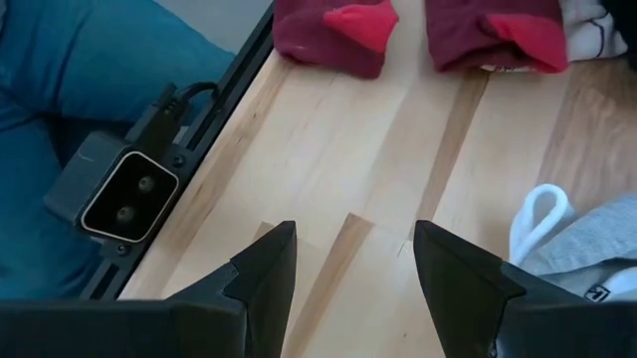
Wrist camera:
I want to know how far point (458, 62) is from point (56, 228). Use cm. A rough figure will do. 64 centimeters or so.
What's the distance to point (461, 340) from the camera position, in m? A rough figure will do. Estimated at 0.08 meters.
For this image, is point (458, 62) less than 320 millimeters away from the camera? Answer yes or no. Yes.
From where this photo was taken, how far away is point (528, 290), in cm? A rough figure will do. 6 centimeters or so.
